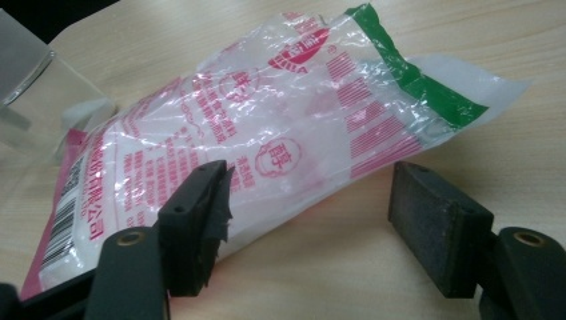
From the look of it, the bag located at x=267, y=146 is 100 mm from the camera.
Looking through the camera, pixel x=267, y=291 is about 123 mm away.
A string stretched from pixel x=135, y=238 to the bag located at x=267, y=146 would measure 50 mm.
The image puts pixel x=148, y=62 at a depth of 335 mm.
